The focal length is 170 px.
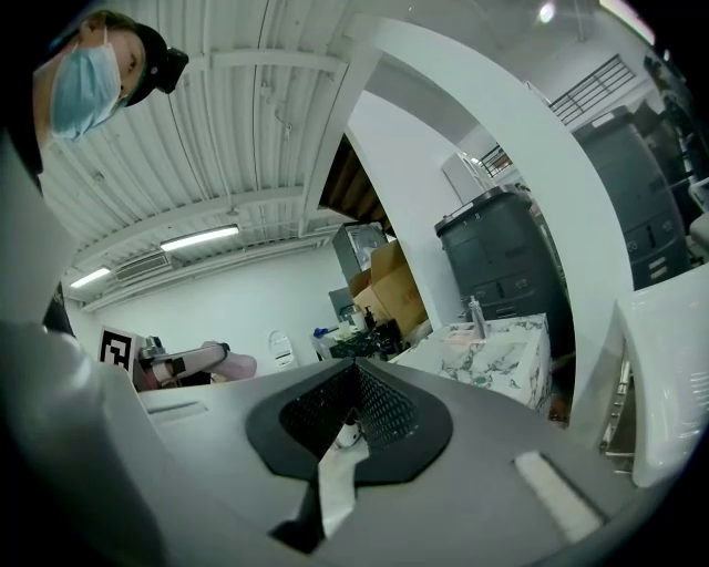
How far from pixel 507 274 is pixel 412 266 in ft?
1.958

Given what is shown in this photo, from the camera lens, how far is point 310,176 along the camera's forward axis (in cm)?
183.6

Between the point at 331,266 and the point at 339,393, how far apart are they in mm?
3693

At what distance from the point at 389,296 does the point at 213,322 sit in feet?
10.861

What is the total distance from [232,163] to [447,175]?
2467 millimetres

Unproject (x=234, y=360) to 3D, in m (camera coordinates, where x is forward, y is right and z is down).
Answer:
(0.194, -0.174, 0.123)

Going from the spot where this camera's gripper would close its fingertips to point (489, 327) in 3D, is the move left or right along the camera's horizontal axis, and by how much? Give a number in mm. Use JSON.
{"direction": "right", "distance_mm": 511}

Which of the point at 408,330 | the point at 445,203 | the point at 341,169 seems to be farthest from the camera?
the point at 341,169

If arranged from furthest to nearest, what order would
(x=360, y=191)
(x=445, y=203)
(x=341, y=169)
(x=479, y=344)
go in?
1. (x=360, y=191)
2. (x=341, y=169)
3. (x=445, y=203)
4. (x=479, y=344)

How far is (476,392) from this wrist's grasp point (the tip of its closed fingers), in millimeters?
80

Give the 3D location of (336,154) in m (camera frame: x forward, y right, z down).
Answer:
(1.884, -0.246, -1.565)

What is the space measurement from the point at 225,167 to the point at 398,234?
1984 millimetres

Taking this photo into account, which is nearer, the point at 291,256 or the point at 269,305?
the point at 269,305

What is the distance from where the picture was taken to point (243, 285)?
2.943 meters

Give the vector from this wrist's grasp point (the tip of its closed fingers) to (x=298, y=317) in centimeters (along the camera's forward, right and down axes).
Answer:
(304.4, -111.2, 77.9)

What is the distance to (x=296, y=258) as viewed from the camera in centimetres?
348.7

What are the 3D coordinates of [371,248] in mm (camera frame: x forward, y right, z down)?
(2020, 201, -326)

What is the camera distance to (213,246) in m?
2.604

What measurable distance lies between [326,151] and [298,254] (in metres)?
2.363

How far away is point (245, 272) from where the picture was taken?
9.903ft

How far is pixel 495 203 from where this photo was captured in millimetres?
637

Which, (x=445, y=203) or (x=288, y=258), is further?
(x=288, y=258)

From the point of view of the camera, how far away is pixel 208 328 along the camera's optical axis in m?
2.472

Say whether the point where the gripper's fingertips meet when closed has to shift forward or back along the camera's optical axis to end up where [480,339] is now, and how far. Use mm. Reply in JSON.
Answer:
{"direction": "forward", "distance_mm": 397}

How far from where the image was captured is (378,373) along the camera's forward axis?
8.4cm

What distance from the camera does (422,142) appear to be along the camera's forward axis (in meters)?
1.776

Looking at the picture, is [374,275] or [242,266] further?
[242,266]
